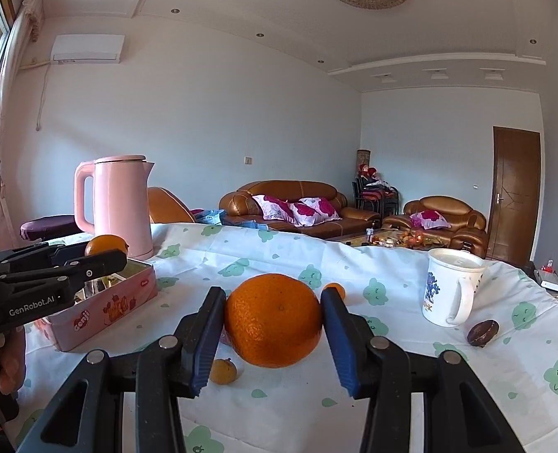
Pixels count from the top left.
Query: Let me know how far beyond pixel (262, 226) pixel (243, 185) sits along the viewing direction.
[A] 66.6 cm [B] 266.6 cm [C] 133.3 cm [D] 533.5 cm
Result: [C]
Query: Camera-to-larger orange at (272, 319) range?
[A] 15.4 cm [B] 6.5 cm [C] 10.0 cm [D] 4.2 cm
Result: [C]
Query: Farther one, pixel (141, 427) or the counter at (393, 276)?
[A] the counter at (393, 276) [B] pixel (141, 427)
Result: [A]
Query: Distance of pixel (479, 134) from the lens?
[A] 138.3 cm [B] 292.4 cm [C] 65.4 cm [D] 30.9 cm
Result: [B]
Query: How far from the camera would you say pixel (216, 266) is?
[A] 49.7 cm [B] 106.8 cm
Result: [A]
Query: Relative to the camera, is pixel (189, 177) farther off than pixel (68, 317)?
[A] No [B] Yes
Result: [B]
